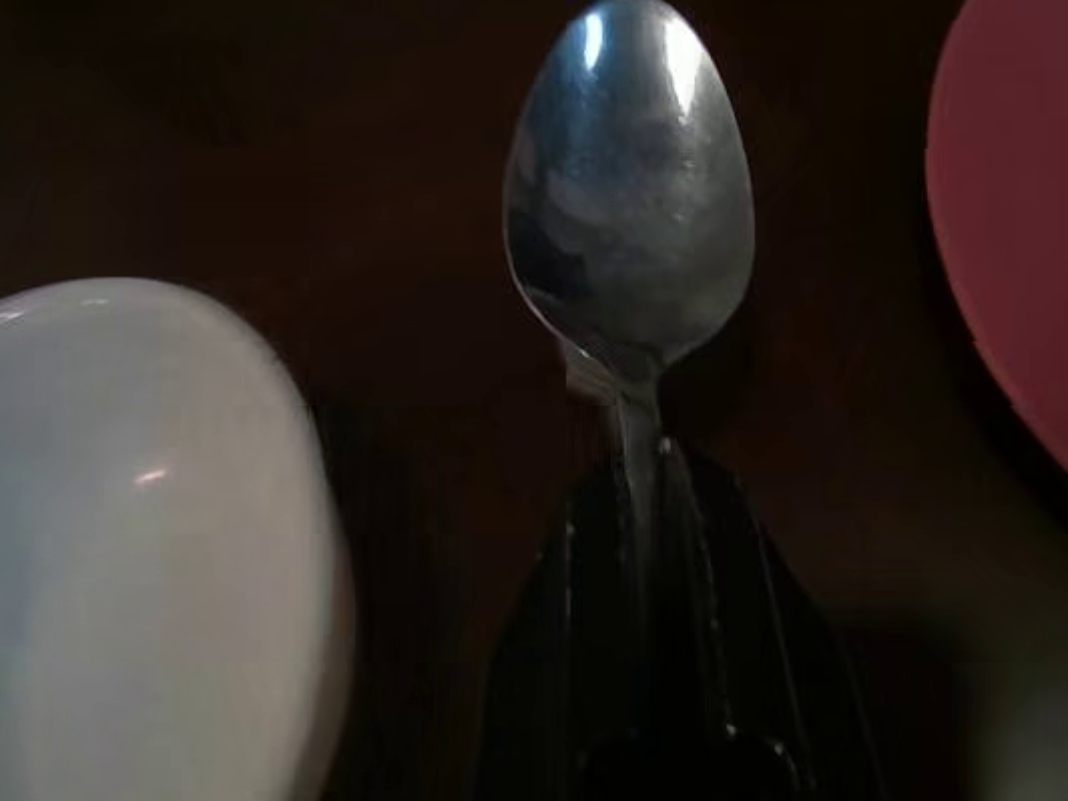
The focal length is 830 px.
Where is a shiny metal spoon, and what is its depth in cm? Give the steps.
Pixel: (627, 181)
Edges: (541, 316), (744, 290)
Span in the image = √((744 - 541)² + (316 - 290)²) = 205 px
True span ≈ 3.0 cm
Distance = focal length · true span / span in the image = 830 · 3.0 / 205 = 12.1 cm
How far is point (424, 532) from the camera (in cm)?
16.0
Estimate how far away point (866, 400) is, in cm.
14.4
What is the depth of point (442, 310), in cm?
18.4
